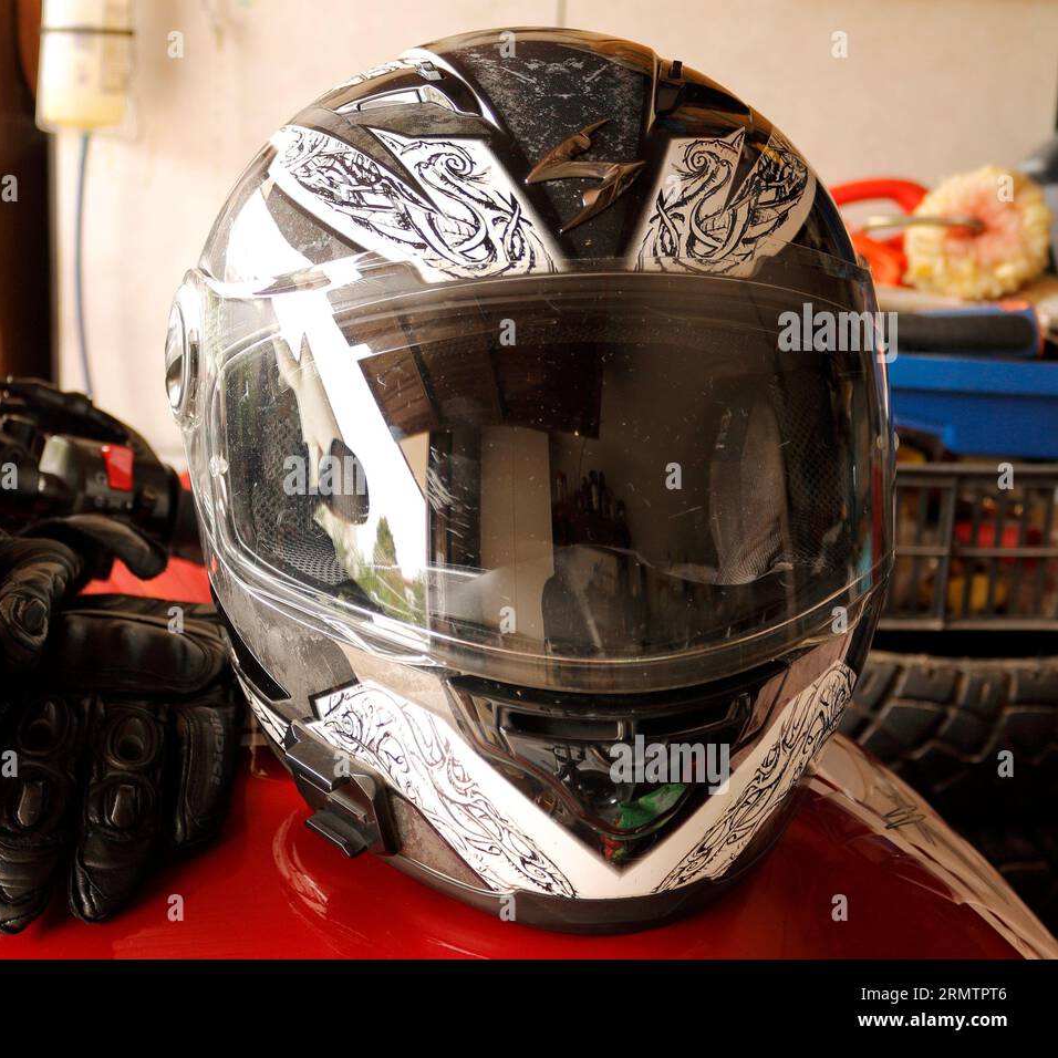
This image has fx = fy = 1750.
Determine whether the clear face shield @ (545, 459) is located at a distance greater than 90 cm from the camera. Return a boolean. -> False
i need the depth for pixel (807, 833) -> 68 cm.
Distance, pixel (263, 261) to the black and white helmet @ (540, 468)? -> 14 cm.
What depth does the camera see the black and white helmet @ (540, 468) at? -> 58 cm.
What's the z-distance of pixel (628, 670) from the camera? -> 58 cm.
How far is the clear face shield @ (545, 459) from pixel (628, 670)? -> 7 cm.
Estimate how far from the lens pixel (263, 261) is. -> 64 cm.
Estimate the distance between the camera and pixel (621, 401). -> 58 cm.
